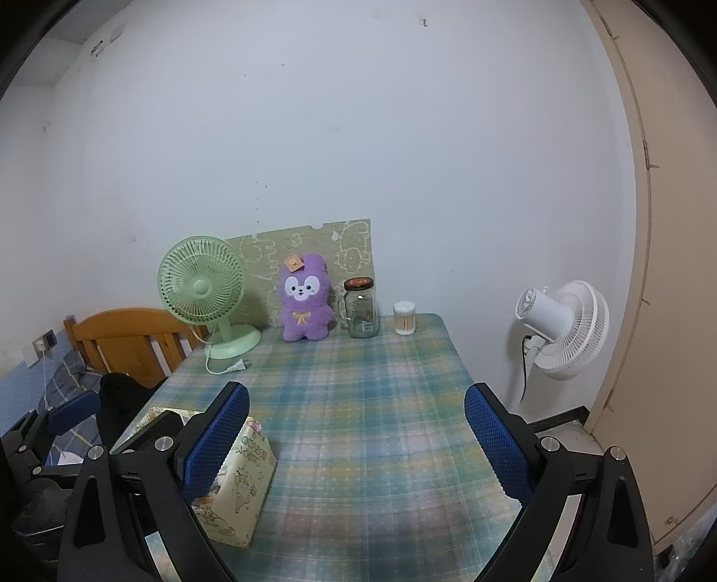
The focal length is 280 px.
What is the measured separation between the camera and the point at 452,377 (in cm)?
50.0

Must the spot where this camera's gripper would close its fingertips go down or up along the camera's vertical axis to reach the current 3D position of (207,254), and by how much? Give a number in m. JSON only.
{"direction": "up", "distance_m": 0.157}

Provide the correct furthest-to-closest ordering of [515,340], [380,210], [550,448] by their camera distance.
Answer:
[515,340], [380,210], [550,448]

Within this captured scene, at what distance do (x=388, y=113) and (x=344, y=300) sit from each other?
19.95 inches

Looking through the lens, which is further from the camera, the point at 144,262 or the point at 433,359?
the point at 144,262

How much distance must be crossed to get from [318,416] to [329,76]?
0.805m

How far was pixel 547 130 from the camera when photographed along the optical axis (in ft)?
1.835

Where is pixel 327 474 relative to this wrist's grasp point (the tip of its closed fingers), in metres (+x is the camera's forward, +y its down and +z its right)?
(0.201, 0.193, -0.041)

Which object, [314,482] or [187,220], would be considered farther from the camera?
[187,220]

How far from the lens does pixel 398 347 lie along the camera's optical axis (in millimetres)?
630

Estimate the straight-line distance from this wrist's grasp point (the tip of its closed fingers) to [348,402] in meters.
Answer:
0.368

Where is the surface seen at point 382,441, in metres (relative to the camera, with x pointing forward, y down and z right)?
(0.380, 0.199, 0.040)

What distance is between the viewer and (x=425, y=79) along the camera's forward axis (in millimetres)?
533

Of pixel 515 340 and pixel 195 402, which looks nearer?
pixel 195 402

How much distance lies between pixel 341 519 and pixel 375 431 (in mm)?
159

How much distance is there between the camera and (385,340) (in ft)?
2.186

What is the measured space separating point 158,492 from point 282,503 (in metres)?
0.325

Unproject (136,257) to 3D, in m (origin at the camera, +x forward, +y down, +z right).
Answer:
(0.719, -0.176, -0.763)

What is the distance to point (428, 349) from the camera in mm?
603

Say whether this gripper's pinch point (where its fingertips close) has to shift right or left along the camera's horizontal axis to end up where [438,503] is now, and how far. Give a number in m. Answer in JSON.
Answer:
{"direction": "right", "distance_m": 0.099}

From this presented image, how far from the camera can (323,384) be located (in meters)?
0.531

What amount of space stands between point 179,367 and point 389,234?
0.672 metres

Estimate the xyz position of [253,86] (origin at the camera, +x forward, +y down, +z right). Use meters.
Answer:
(0.539, -0.614, -0.284)

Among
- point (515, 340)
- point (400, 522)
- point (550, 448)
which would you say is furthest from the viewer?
point (515, 340)

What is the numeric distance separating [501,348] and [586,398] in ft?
2.385

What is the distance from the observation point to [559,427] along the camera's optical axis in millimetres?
1011

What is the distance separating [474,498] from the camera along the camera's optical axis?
0.261 metres
